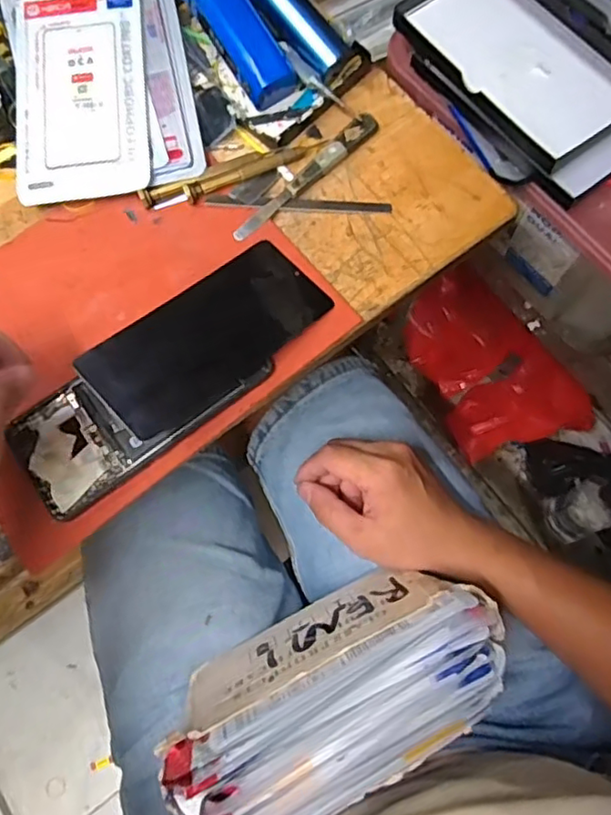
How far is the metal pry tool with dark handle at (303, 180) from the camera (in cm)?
43.6
